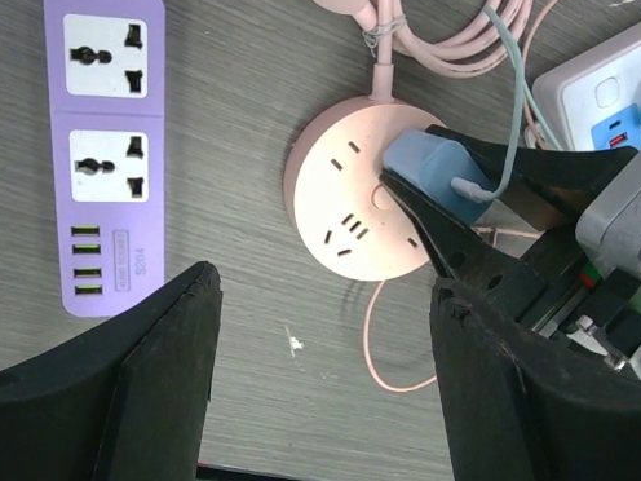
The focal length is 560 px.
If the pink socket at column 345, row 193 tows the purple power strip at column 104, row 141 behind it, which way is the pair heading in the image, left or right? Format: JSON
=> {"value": "right"}
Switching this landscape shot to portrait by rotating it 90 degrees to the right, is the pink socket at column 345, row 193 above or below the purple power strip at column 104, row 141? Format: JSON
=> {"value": "below"}
